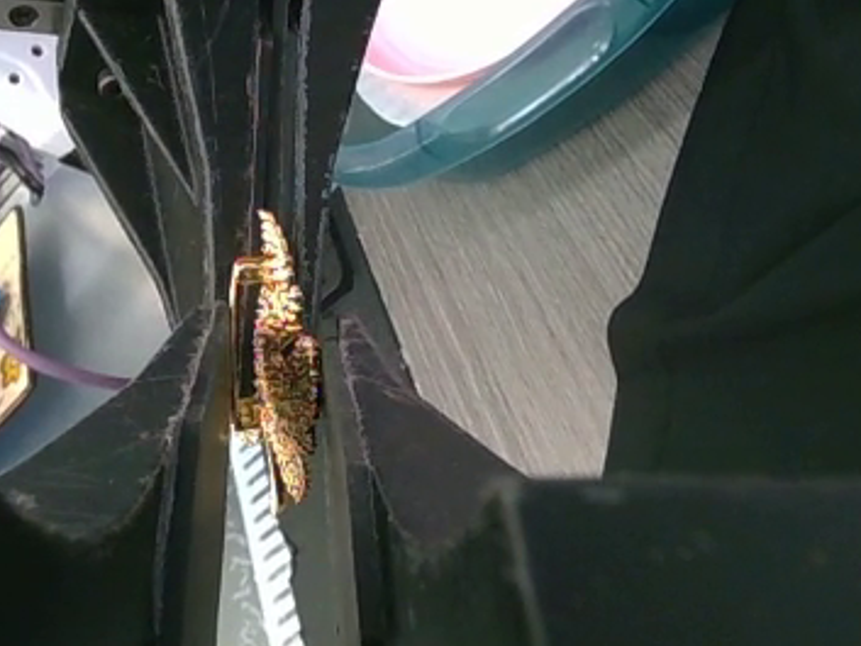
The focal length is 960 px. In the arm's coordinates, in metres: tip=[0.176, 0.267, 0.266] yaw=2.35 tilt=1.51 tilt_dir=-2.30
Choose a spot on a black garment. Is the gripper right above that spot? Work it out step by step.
Black garment: pixel (854, 298)
Where the gripper would land: (278, 326)
Offset right in the image ≈ 0.033 m
Offset up in the image ≈ 0.086 m
Image right, in the arm's axes = (cos(yaw), sin(yaw)) = (cos(2.35), sin(2.35)) = (-0.703, 0.711)
Image up, in the arm's axes = (-sin(yaw), cos(yaw)) = (-0.711, -0.703)
Move = offset right × image right + offset up × image up = 0.033 × (-0.703, 0.711) + 0.086 × (-0.711, -0.703) = (-0.084, -0.037) m
Target = tip + move = (0.176, 0.267) + (-0.084, -0.037) = (0.092, 0.230) m
Distance to move = √((-0.084)² + (-0.037)²) = 0.092 m
Lined up (within 0.02 m)? 0.092 ≥ 0.02, so no
